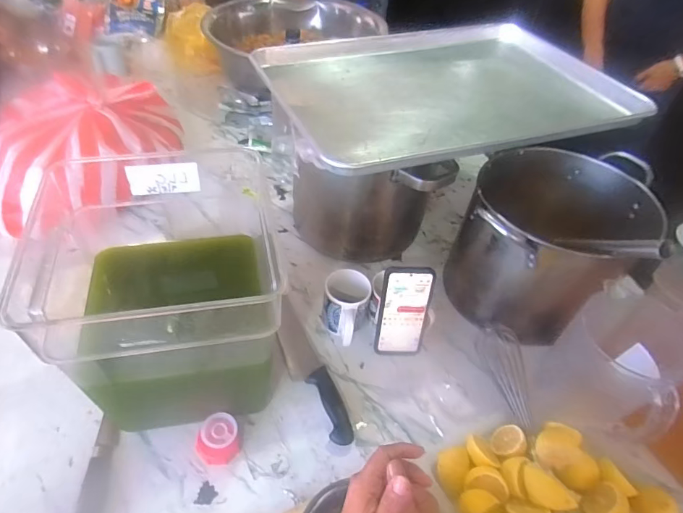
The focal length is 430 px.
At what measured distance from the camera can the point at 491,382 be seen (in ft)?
2.399

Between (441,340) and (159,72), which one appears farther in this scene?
(159,72)

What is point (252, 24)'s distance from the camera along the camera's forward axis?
4.800 feet

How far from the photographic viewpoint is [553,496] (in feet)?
1.866

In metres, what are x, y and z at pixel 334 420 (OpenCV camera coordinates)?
(-0.012, 0.252, 0.644)

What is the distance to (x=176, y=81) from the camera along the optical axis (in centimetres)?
143.7

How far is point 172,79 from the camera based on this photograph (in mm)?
1450

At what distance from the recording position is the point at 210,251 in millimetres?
693

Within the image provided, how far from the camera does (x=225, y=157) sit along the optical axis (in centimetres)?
97.3

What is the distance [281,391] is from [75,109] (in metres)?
0.721

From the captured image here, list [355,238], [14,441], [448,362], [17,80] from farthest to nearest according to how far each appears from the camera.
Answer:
[17,80] > [355,238] > [448,362] > [14,441]

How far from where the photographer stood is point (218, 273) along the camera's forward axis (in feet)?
2.337

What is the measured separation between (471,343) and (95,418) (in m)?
0.640

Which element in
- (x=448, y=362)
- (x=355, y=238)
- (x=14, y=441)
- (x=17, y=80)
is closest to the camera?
(x=14, y=441)

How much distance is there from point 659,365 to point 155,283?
30.09 inches

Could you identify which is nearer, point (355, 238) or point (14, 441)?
point (14, 441)

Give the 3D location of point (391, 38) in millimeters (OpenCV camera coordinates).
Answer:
(99, -455, 956)

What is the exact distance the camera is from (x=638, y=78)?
143.7 cm

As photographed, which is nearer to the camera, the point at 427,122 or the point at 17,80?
the point at 427,122

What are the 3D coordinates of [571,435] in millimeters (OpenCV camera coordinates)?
(328, 258, 635)

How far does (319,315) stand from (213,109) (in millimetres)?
821

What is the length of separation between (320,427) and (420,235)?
49.9 cm

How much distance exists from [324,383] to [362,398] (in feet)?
0.222
